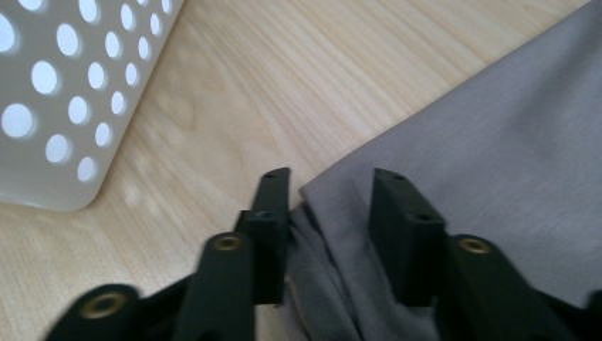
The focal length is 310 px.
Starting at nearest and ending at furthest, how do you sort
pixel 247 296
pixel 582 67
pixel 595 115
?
pixel 247 296 < pixel 595 115 < pixel 582 67

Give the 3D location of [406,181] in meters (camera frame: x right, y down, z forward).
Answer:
(0.031, 0.003, 0.088)

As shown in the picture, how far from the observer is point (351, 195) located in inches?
4.00

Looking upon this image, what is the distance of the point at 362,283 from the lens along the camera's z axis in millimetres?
90

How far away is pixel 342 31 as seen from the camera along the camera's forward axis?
15.6 centimetres

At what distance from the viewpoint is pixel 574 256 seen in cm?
9.3

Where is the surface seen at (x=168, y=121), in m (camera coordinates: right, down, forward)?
(-0.057, -0.022, 0.132)

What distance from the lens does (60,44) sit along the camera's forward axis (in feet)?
0.279

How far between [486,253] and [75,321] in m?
0.076

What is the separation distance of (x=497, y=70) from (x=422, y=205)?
0.109 meters

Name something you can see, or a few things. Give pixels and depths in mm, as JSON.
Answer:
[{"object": "grey cloth", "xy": [497, 142], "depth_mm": 114}]

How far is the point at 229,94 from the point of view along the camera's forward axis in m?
0.139

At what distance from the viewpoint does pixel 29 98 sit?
79mm

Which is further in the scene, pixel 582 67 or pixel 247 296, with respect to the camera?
pixel 582 67

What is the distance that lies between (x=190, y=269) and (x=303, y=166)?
5.7 cm

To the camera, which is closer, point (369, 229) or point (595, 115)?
point (369, 229)

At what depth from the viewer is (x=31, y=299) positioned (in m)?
0.104
